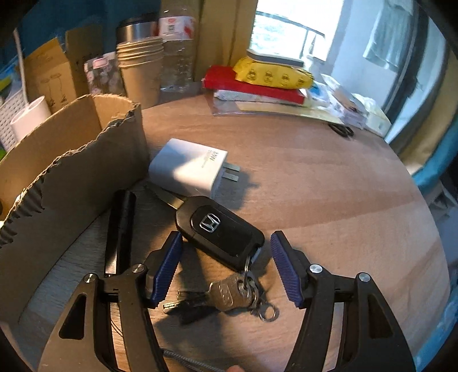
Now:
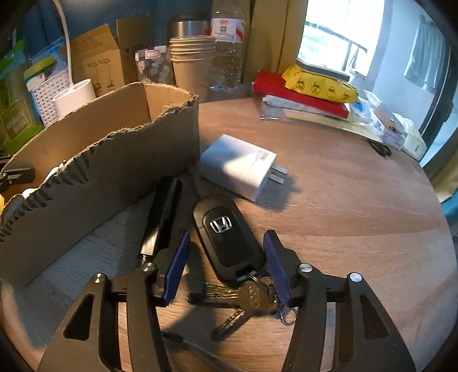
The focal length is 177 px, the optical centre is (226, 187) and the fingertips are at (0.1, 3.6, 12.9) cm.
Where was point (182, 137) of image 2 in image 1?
[130, 148]
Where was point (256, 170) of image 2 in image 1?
[207, 171]
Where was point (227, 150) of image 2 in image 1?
[176, 155]
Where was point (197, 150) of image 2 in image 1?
[147, 158]
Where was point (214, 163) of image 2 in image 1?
[163, 170]
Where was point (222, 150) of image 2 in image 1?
[171, 155]
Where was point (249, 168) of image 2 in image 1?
[199, 171]
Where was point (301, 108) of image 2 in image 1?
[255, 99]
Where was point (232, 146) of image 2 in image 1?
[180, 150]
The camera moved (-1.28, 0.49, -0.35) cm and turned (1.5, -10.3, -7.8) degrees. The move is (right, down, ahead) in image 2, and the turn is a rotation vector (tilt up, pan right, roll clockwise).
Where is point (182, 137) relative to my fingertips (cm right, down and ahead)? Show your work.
In image 1: (130, 148)
Lens distortion: too large to triangulate
Depth ≈ 13.5 cm
Right of the camera ≈ -3.5 cm
Down from the camera ≈ -4.0 cm
Offset = (right, down, depth) - fingertips = (-3.5, -4.0, 13.5) - (0.1, 3.6, 12.9) = (-3.6, -7.6, 0.6) cm
Between the fingers? no
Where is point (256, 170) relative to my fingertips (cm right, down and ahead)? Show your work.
In image 1: (207, 171)
Lens distortion: small
With the camera's turn undone = (207, 171) rotated by (-1.5, 10.3, 7.8) degrees = (241, 175)
Disparity in x = 241 - 256 = -15 px
Pixels from centre = 241 - 226 = 15 px
Depth = (focal length × move right - pixels from centre × move ahead) / disparity = (177 × (-1.28) - 15 × (-0.35)) / (-15) = (-226.56 - (-5.25)) / (-15) = -221.31 / (-15) = 14.8 cm
Right of the camera = (x - centre x) × depth / focal length = (256 - 226) × 14.8 / 177 = 2.5 cm
Down from the camera = (y - centre y) × depth / focal length = (170 - 187) × 14.8 / 177 = -1.4 cm
Offset = (right, down, depth) - fingertips = (2.5, -1.4, 14.8) - (0.1, 3.6, 12.9) = (2.4, -5.0, 1.9) cm
Between the fingers? no
